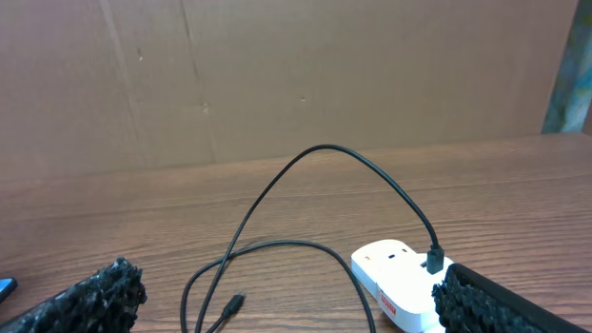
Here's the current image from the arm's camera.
Prompt: What's the distance from my viewpoint to the spot at pixel column 463, row 261? Tell me briefly.
Response: Somewhere near 13.2 inches.

Prompt: I need the actual distance from the spot at pixel column 18, row 131 to the spot at pixel column 158, row 216, not the on-screen one. Tell me briefly.
Response: I'd say 16.3 inches.

Prompt: Depth reading at the spot at pixel column 152, row 98? Tell me briefly.
Response: The camera is 23.6 inches from the spot at pixel column 152, row 98.

Prompt: Is the spot at pixel column 158, row 216 more in the foreground than the spot at pixel column 234, row 118?
Response: Yes.

Prompt: Tell me how far into the scene the spot at pixel column 34, row 280 sits, measured from the camera. Tell me briefly.
Response: 14.7 inches.

Prompt: Camera distance of the spot at pixel column 18, row 131? Tell me briefly.
Response: Close to 24.7 inches.

Prompt: The spot at pixel column 34, row 280 from the spot at pixel column 213, row 133, distance? Tell me briefly.
Response: It comes to 14.2 inches.

